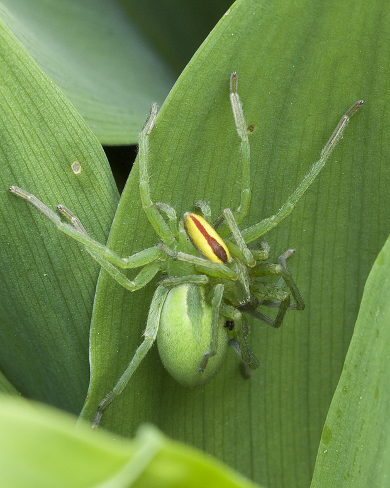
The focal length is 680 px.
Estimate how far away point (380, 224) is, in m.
0.051
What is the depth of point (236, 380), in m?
0.054
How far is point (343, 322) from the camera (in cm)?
5.4
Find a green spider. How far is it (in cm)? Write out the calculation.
Location: (200, 269)
Endpoints: (97, 425), (356, 102)
Span in pixels = √((356 - 97)² + (425 - 102)²) = 414 px
Real span ≈ 3.2 cm
Depth = focal length × real span / span in pixels = 680 × 3.2 / 414 = 5.3 cm
